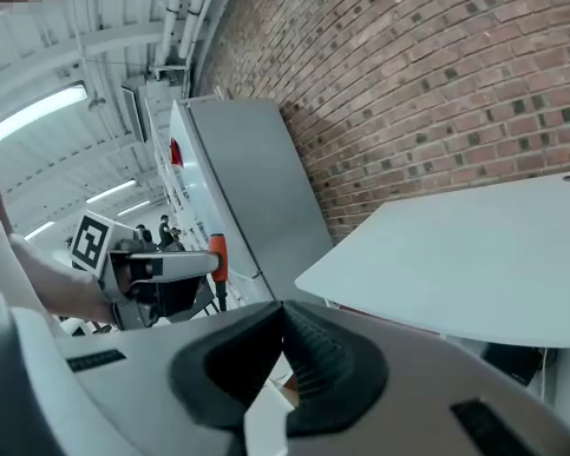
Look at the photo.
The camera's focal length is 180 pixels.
Is the orange grip at pixel x=215, y=250 further away from the camera than the spot at x=423, y=303? Write 1 for yes and 0 for no. 0
Is the spot at x=307, y=272 further away from the camera than the spot at x=388, y=165? Write 1 for yes and 0 for no. 0
Is the spot at x=388, y=63 further away from the camera than the spot at x=185, y=154? Write 1 for yes and 0 for no. 0
200 centimeters: is the spot at x=171, y=145 farther than that from the camera? Write 1 for yes and 0 for no. 0
Along the viewing direction, how far away is the spot at x=229, y=195? (Unit: cm) 73.0
